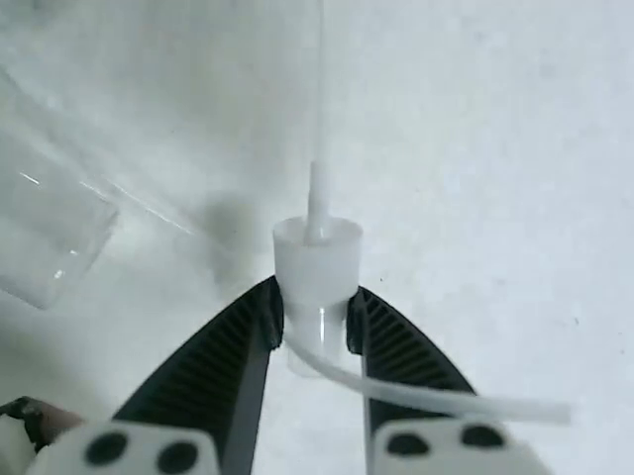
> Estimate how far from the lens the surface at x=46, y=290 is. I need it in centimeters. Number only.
18.3
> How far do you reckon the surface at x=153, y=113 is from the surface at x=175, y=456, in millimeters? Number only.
123
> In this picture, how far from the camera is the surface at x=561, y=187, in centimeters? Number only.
17.5
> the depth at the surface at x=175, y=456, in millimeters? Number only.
73
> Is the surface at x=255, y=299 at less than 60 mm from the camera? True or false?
false
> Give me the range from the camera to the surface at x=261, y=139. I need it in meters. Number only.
0.164
